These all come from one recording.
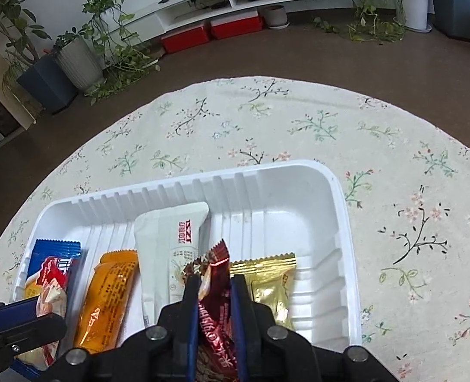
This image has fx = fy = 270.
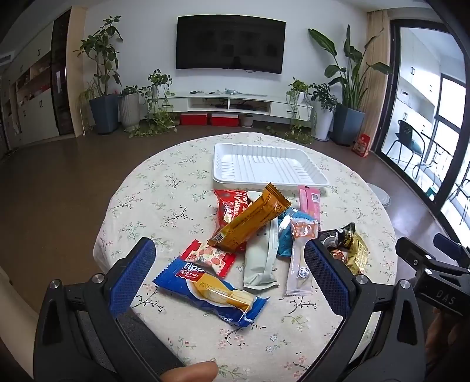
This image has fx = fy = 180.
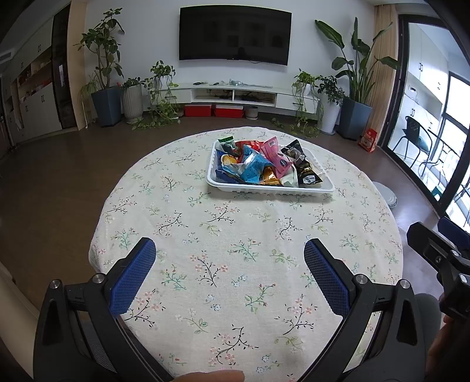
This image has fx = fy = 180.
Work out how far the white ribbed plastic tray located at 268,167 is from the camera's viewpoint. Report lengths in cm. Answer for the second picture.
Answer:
Roughly 48.3 centimetres from the viewpoint.
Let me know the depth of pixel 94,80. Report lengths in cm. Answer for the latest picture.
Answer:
Depth: 164.7 centimetres.
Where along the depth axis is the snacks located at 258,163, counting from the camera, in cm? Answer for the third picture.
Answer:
About 35.2 centimetres from the camera.
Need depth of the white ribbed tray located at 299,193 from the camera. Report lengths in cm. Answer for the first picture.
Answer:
About 17.6 centimetres.
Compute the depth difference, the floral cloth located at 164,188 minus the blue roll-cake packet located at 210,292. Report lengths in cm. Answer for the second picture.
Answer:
Roughly 20.0 centimetres farther from the camera.
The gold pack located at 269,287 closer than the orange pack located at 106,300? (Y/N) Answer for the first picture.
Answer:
Y
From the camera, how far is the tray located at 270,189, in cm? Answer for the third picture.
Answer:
That's 35.8 centimetres.
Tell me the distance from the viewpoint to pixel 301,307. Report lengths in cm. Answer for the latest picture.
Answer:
Somewhere near 19.1 centimetres.
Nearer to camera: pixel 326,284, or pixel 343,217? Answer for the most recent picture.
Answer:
Pixel 326,284 is closest.
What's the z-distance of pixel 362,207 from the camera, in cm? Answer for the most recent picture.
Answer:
Around 34.8 centimetres.
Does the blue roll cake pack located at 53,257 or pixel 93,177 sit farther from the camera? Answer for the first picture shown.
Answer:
I'd go with pixel 93,177.
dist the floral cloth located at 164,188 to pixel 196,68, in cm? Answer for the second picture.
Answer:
Roughly 214.8 centimetres.
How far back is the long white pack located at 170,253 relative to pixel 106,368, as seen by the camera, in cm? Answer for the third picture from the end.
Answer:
About 9.2 centimetres.
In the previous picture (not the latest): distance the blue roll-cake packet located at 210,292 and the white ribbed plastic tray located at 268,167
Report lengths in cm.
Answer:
Around 36.8 centimetres.
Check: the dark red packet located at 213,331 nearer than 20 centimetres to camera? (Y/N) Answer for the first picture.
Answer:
Y
